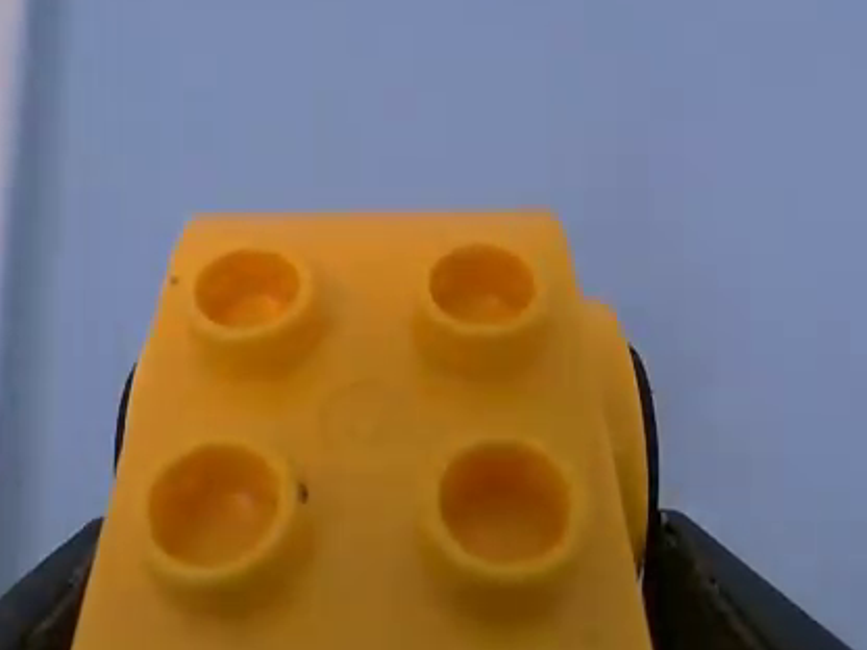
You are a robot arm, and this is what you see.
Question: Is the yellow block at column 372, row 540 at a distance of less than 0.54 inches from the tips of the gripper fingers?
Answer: no

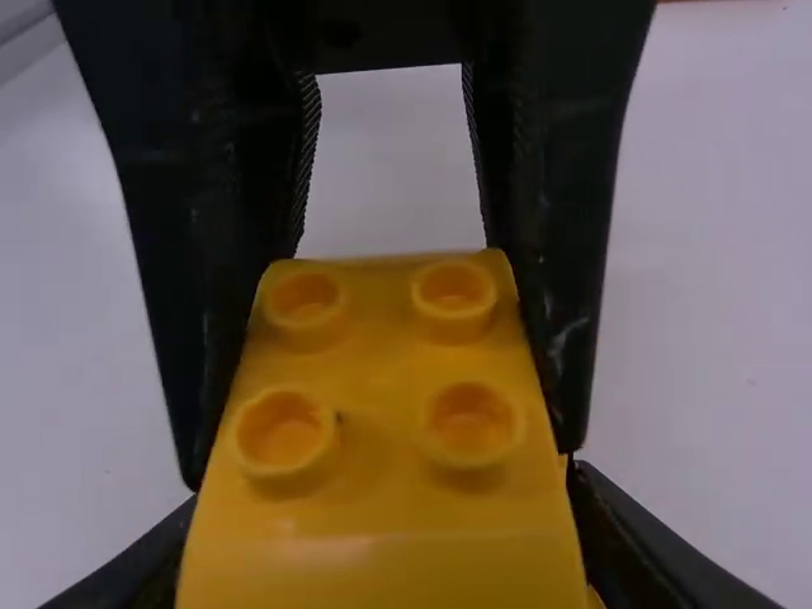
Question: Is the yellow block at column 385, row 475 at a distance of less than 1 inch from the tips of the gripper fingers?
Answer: no

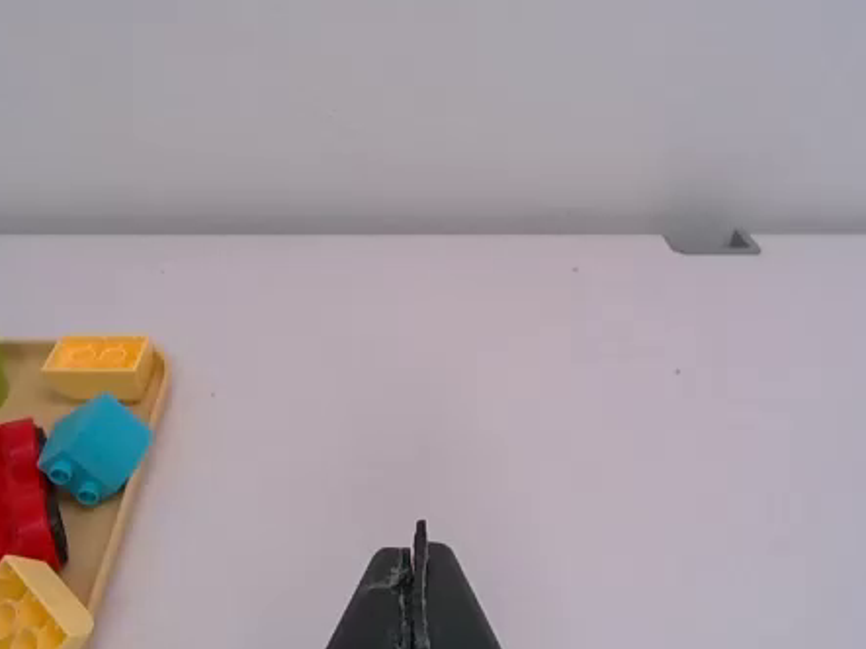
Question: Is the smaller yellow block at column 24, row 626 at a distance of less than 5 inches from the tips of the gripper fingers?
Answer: no

